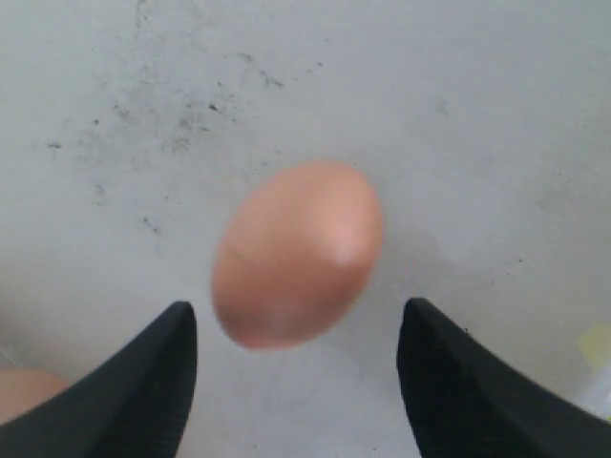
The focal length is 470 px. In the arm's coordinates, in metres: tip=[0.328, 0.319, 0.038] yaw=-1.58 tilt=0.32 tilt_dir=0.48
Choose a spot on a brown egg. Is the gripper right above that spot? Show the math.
Brown egg: pixel (26, 388)
Going straight down, the gripper lands at: (316, 295)
Error right in the picture ≈ -0.092 m
Error up in the picture ≈ -0.031 m
Picture right, in the arm's axes = (cos(yaw), sin(yaw)) = (cos(-1.58), sin(-1.58)) = (-0.009, -1.000)
Picture up, in the arm's axes = (-sin(yaw), cos(yaw)) = (1.000, -0.009)
Move = error right × picture right + error up × picture up = -0.092 × (-0.009, -1.000) + (-0.031) × (1.000, -0.009) = (-0.030, 0.092) m
Target = tip + move = (0.328, 0.319) + (-0.030, 0.092) = (0.298, 0.411) m
Length of the move = √((-0.030)² + 0.092²) = 0.097 m
Lined up (within 0.02 m)? 0.097 ≥ 0.02, so no
